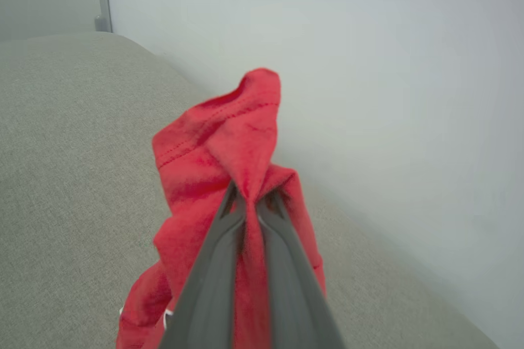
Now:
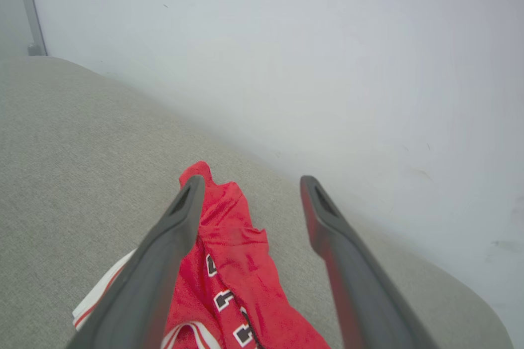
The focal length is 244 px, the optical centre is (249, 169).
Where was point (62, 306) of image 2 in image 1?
[99, 308]
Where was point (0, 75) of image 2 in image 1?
[67, 51]
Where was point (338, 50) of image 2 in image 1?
[418, 71]
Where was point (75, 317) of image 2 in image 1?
[113, 320]
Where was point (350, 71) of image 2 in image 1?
[427, 97]
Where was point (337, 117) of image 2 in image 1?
[400, 144]
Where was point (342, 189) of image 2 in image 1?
[388, 218]
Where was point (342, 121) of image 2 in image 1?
[406, 149]
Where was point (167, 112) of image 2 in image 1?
hidden
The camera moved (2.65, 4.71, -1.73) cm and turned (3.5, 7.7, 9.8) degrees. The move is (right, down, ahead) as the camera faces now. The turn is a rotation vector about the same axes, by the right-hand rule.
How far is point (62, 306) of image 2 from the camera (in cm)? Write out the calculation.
In image 1: (99, 308)
Lens distortion: too large to triangulate
Depth ≈ 22.4 cm
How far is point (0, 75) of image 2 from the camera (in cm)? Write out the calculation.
In image 1: (67, 51)
Lens distortion: too large to triangulate
Depth ≈ 47.5 cm
